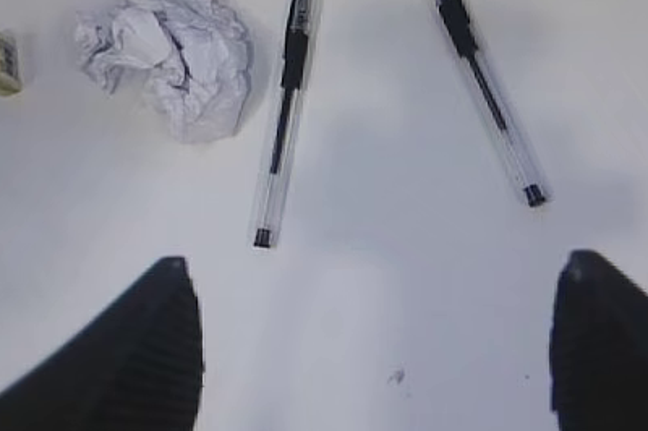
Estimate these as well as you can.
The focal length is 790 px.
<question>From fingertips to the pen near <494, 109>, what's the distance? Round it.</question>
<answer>It measures 27 cm.</answer>
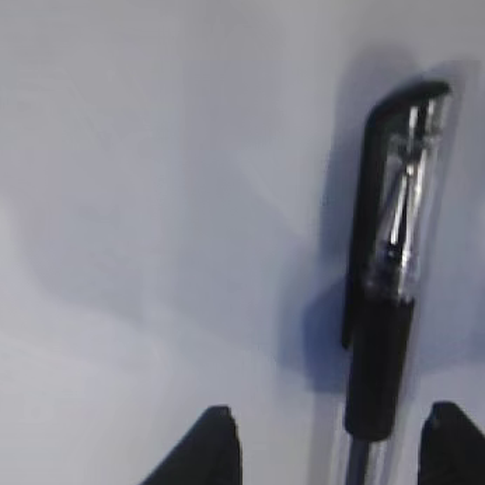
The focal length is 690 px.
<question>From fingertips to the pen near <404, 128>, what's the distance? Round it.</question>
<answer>It measures 5 cm.</answer>
